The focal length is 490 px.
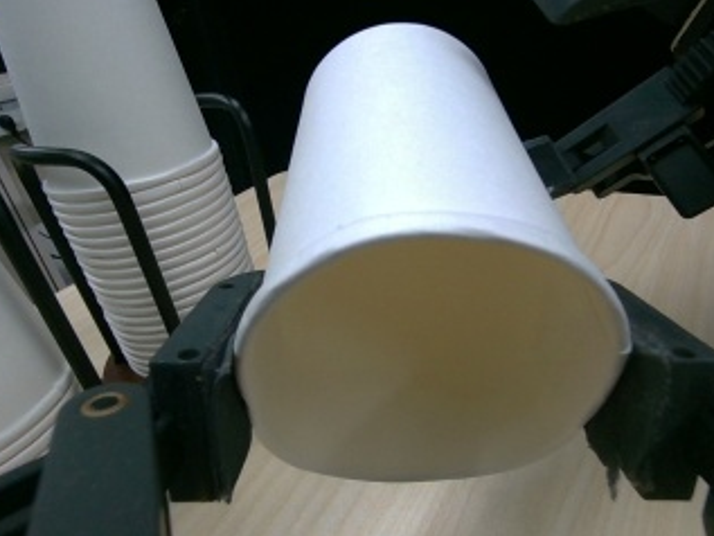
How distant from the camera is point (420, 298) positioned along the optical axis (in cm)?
6.2

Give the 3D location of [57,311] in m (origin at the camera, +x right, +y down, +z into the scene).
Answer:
(-0.100, 0.015, 0.166)

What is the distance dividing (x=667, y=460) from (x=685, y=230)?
308 millimetres

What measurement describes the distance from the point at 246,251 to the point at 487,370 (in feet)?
0.626

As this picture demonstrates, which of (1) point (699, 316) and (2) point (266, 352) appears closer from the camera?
(2) point (266, 352)

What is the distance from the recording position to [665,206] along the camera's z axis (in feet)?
1.138

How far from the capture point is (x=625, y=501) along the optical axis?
165 millimetres

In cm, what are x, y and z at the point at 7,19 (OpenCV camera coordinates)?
(-11.9, -8.5, 17.0)

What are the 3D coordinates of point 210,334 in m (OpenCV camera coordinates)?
(-0.022, 0.010, 0.075)

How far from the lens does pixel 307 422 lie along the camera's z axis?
0.077 meters

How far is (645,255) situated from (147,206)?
0.916 feet

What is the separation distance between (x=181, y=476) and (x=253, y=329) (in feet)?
0.086

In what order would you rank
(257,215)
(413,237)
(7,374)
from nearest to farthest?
(413,237), (7,374), (257,215)

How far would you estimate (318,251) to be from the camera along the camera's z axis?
5.8cm

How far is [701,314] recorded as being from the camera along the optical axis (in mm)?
242

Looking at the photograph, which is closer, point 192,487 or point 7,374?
point 192,487

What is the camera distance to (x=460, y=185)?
0.062 metres

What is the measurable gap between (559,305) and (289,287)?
34mm

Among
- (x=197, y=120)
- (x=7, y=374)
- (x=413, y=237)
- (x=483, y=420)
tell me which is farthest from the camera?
(x=197, y=120)

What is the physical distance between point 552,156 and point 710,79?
5.4 cm

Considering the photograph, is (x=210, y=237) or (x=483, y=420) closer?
(x=483, y=420)

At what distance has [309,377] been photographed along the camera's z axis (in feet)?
0.233

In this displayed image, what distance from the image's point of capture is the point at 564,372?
0.226 feet
